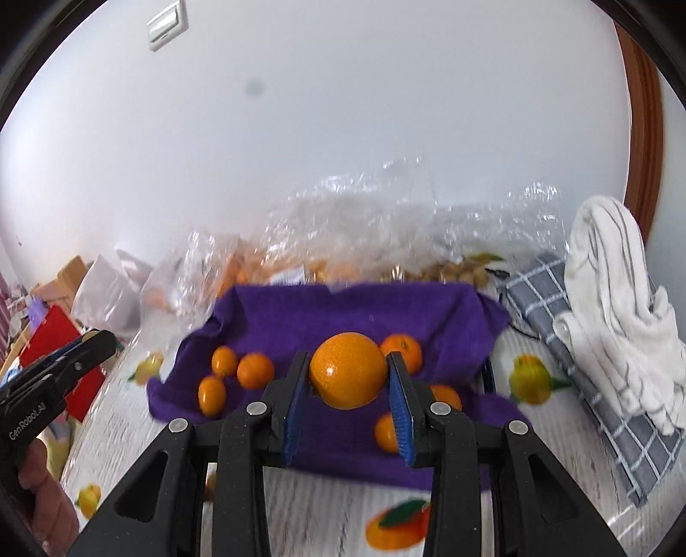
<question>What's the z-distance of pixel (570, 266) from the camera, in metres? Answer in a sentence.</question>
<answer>Looking through the camera, pixel (570, 266) is about 0.245 metres away.</answer>
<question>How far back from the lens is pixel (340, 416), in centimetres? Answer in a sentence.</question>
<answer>Measured from the camera, pixel (340, 416) is 22.1 centimetres away.</answer>
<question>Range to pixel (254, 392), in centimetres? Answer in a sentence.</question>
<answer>The camera is separated from pixel (254, 392) by 25.2 centimetres.</answer>
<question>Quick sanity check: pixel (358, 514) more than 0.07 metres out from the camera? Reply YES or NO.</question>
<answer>YES</answer>
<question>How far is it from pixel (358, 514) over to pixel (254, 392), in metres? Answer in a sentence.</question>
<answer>As the crow flies, pixel (358, 514) to pixel (254, 392) is 0.162 metres.</answer>
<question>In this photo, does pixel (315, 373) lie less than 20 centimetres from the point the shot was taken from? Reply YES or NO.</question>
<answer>YES</answer>
